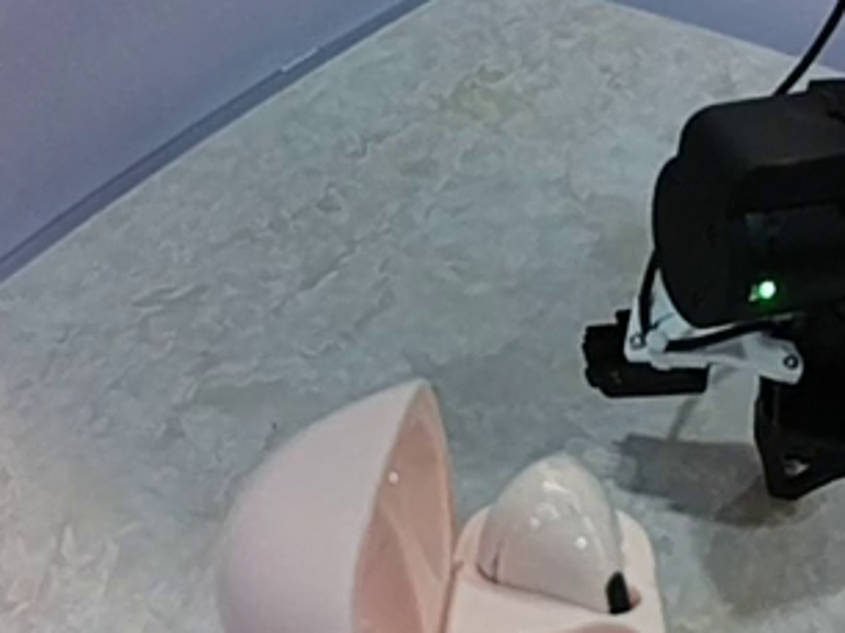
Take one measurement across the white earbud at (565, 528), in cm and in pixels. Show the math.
Physical size: about 1.3 cm
Edges: (491, 508), (619, 544)
Apparent size = sqrt((619 - 491)^2 + (544 - 508)^2) = 133 px
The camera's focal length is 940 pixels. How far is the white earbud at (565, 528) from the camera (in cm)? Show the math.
Depth = focal length * physical size / apparent size = 940 * 1.3 / 133 = 9.2 cm
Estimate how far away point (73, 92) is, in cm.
60.5
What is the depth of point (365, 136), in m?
0.684
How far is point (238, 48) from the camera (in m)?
0.736
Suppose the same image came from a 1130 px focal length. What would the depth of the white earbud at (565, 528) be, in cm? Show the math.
Depth = focal length * physical size / apparent size = 1130 * 1.3 / 133 = 11.0 cm
